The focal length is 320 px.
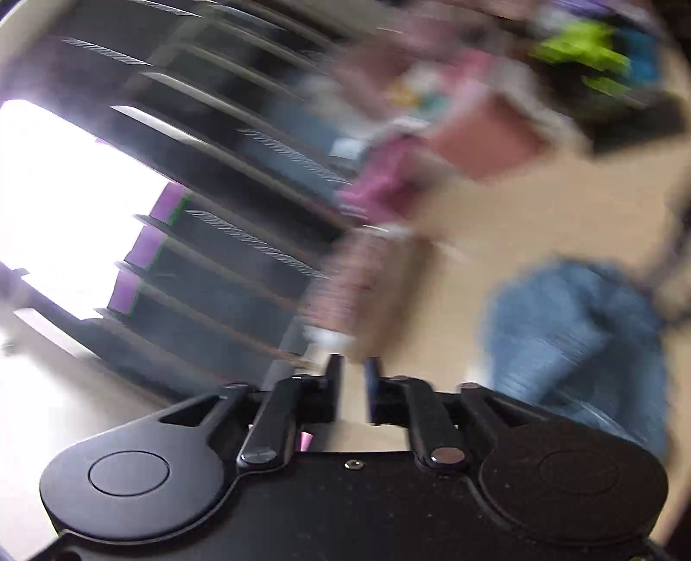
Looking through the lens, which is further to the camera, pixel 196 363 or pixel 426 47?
pixel 196 363

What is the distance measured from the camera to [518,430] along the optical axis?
0.062m

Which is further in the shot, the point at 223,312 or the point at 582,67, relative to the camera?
the point at 223,312

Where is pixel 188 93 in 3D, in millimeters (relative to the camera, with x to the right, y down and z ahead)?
(-477, -552, 722)

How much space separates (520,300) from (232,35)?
1.091 m

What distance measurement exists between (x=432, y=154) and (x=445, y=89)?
118mm

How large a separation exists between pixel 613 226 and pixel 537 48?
0.945ft

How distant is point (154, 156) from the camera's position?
70.9 cm

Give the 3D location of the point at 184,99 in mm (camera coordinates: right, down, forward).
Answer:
(-488, -532, 719)

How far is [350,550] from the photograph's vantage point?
3.5 cm

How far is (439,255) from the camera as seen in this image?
537mm

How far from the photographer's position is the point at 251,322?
2.672ft

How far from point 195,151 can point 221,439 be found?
2.862ft

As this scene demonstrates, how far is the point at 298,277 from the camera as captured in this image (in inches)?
34.41

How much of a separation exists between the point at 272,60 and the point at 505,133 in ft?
2.610

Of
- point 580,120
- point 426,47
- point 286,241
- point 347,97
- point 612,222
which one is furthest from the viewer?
point 286,241

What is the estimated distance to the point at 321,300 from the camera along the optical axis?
25.67 inches

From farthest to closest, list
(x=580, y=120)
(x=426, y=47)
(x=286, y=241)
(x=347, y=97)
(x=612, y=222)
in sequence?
(x=286, y=241)
(x=347, y=97)
(x=426, y=47)
(x=580, y=120)
(x=612, y=222)

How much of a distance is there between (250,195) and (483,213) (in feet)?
1.997

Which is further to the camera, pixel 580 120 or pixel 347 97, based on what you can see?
pixel 347 97

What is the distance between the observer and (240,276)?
2.564 ft

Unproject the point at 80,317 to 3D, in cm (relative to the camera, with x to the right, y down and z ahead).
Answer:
(-76.1, 9.3, 65.2)

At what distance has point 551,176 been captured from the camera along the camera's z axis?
35.7 centimetres
